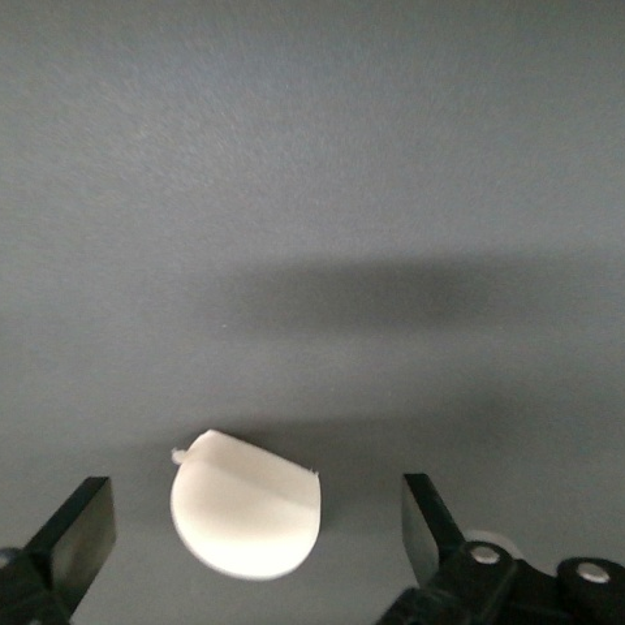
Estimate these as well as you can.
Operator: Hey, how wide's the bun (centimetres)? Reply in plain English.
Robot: The true width of the bun is 6.3 centimetres.
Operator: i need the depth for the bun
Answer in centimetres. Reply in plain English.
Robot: The depth of the bun is 20.0 centimetres.
